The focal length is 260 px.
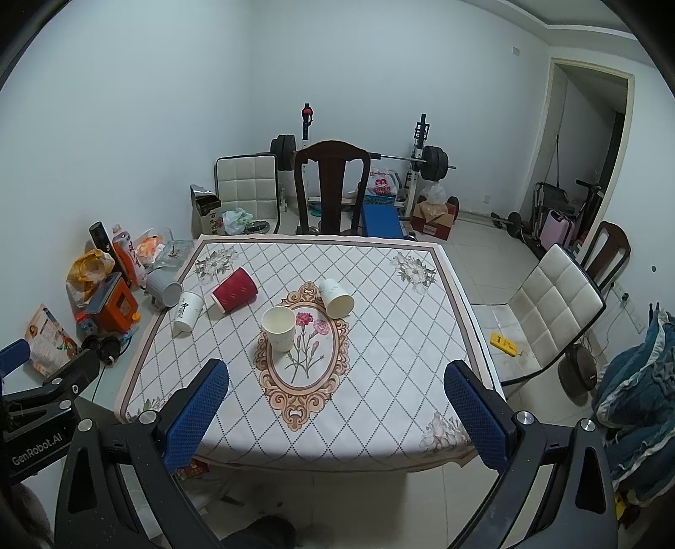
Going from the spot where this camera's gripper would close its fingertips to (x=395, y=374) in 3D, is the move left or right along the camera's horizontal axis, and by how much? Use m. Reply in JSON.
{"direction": "right", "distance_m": 0.136}

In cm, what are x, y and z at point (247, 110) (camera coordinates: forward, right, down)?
(173.1, -74.6, -149.3)

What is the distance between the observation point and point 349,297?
25.63 inches

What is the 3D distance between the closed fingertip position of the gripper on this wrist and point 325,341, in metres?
0.506

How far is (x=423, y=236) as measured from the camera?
7.933 feet

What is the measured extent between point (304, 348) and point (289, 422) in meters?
0.188

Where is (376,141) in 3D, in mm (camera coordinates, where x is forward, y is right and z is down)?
(2192, 396, -1395)

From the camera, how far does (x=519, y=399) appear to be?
3.844ft

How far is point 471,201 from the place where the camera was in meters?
2.656

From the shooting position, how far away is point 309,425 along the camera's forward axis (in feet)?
1.548

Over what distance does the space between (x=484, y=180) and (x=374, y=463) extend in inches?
119.40

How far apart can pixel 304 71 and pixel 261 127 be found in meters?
0.668

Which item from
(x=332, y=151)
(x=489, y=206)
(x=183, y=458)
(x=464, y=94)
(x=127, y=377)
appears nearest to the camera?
(x=183, y=458)

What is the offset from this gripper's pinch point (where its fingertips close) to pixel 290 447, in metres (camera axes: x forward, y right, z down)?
(0.305, -0.089, 0.276)

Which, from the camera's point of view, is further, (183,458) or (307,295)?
(307,295)

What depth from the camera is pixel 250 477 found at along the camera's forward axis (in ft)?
2.879

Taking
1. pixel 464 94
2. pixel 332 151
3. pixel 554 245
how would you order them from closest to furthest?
pixel 554 245 → pixel 332 151 → pixel 464 94

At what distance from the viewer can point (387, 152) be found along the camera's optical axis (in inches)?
89.53

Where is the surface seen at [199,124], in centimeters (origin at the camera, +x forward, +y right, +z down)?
(111.6, -77.0, -92.1)

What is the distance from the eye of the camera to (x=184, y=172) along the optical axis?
1.108 metres

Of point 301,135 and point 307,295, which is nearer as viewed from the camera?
point 307,295

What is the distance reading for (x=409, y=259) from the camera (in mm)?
878

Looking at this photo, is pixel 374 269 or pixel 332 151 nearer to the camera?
pixel 374 269

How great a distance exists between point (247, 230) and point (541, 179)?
3342 mm

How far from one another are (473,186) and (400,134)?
1.081 meters

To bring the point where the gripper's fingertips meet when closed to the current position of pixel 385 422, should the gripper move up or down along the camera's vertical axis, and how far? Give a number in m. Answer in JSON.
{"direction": "down", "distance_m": 0.242}

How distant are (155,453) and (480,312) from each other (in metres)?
1.327
